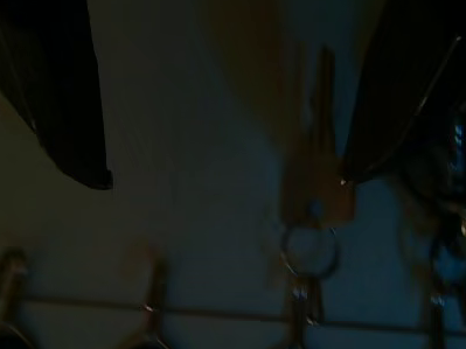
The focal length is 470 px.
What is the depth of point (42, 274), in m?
0.131
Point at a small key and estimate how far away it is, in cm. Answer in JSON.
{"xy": [317, 201], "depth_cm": 12.8}
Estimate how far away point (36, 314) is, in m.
0.131
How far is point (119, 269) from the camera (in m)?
0.130
